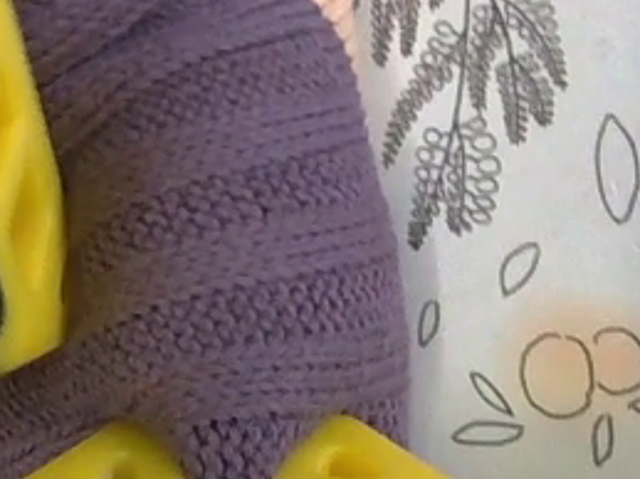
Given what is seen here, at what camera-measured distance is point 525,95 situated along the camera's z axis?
111mm

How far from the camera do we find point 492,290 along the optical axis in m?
0.112

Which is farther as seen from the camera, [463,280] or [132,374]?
[463,280]

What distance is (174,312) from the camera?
0.292 feet

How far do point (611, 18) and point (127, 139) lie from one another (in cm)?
5.5

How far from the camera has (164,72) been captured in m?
0.094

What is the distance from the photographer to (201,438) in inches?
3.35

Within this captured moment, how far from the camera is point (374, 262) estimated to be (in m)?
0.101

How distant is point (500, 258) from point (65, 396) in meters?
0.050

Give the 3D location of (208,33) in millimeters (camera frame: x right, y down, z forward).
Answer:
(-11, -21, 96)

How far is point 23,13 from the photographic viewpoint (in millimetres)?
88

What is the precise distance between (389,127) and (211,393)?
44mm

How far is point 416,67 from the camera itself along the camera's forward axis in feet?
0.378

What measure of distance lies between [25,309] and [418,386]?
0.170 feet

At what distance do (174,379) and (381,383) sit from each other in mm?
23

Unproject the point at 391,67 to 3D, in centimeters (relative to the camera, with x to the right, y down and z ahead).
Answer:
(0.8, -2.1, 11.6)

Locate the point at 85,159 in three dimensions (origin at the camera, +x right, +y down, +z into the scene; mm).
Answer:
(-24, -8, 94)

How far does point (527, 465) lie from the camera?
11.1 centimetres

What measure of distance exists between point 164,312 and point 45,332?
11 mm
